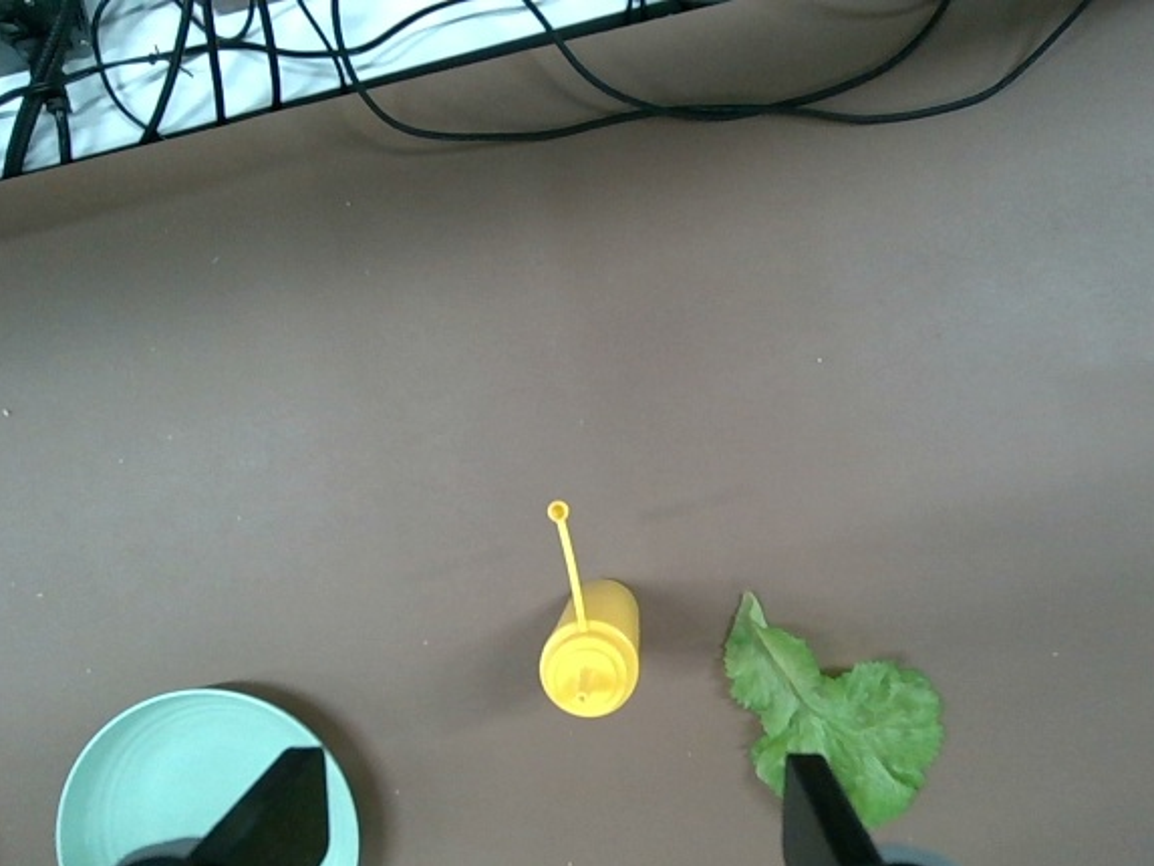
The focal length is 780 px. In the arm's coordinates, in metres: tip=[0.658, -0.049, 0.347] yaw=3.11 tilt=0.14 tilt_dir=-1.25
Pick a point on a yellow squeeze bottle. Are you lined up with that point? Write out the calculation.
Yellow squeeze bottle: pixel (589, 657)
Where the gripper would land: (612, 600)
Error right in the image ≈ -0.007 m
Error up in the image ≈ -0.016 m
Image right, in the arm's axes = (cos(yaw), sin(yaw)) = (cos(3.11), sin(3.11)) = (-1.000, 0.032)
Image up, in the arm's axes = (-sin(yaw), cos(yaw)) = (-0.032, -1.000)
Move = error right × image right + error up × image up = -0.007 × (-1.000, 0.032) + (-0.016) × (-0.032, -1.000) = (0.008, 0.016) m
Target = tip + move = (0.658, -0.049) + (0.008, 0.016) = (0.666, -0.033) m
Distance to move = √(0.008² + 0.016²) = 0.018 m
Lined up (within 0.02 m)? 0.018 < 0.02, so yes
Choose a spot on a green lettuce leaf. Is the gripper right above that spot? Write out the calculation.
Green lettuce leaf: pixel (838, 726)
Where the gripper would land: (612, 600)
Error right in the image ≈ 0.141 m
Error up in the image ≈ -0.090 m
Image right, in the arm's axes = (cos(yaw), sin(yaw)) = (cos(3.11), sin(3.11)) = (-1.000, 0.032)
Image up, in the arm's axes = (-sin(yaw), cos(yaw)) = (-0.032, -1.000)
Move = error right × image right + error up × image up = 0.141 × (-1.000, 0.032) + (-0.090) × (-0.032, -1.000) = (-0.138, 0.095) m
Target = tip + move = (0.658, -0.049) + (-0.138, 0.095) = (0.520, 0.046) m
Distance to move = √((-0.138)² + 0.095²) = 0.168 m
Lined up (within 0.02 m)? 0.168 ≥ 0.02, so no
